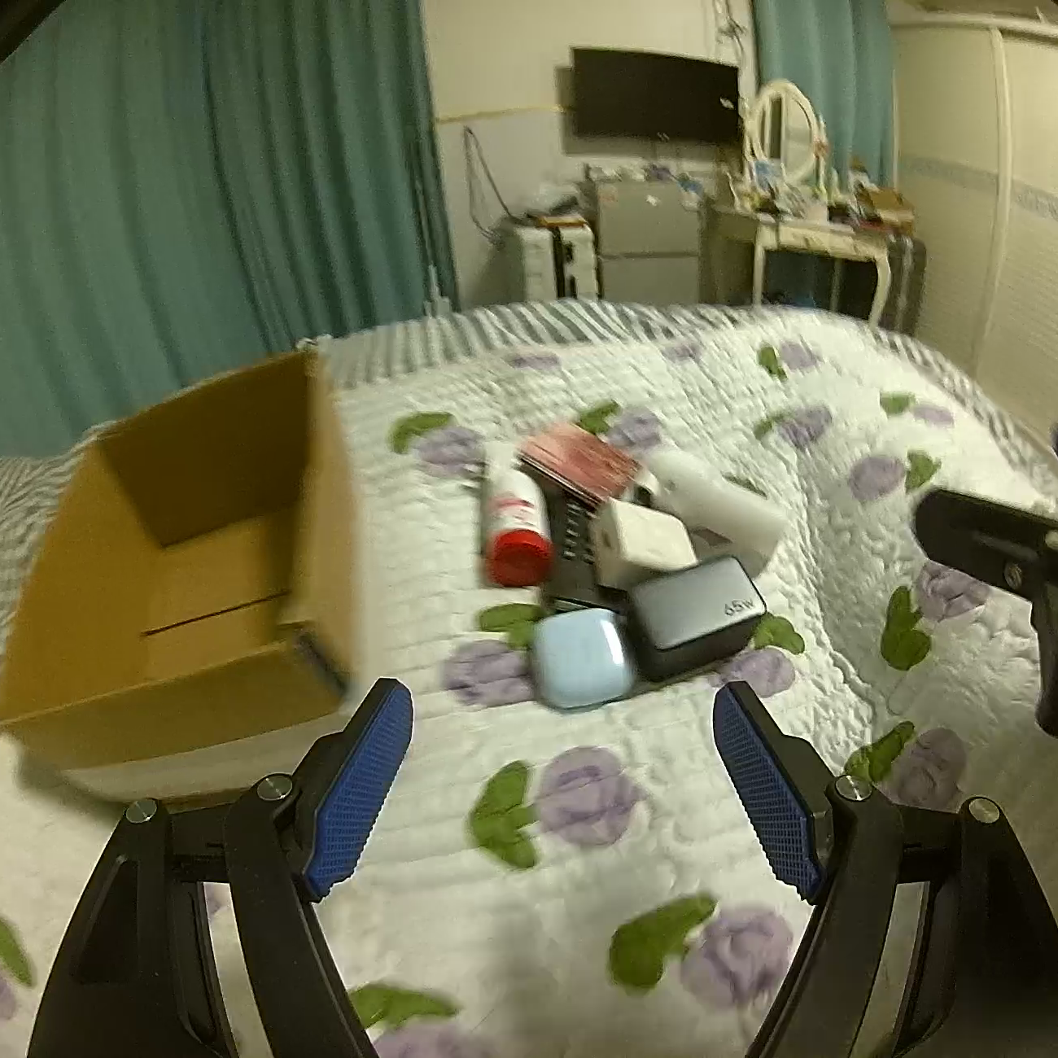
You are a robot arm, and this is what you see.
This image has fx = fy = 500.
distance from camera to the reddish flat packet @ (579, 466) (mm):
328
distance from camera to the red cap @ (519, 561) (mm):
280
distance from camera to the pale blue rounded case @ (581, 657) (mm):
240
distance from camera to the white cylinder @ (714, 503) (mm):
293
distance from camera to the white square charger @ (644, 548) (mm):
264
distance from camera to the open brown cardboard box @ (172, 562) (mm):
291
